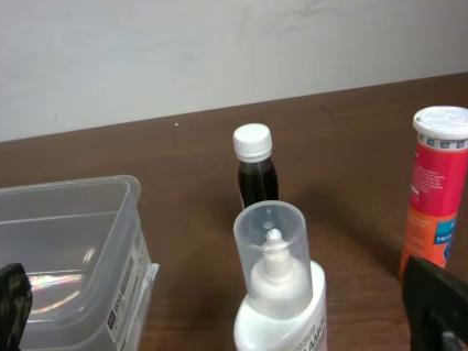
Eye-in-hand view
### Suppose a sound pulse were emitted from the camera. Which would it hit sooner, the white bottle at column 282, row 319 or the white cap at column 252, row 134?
The white bottle

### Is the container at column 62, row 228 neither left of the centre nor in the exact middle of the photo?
No

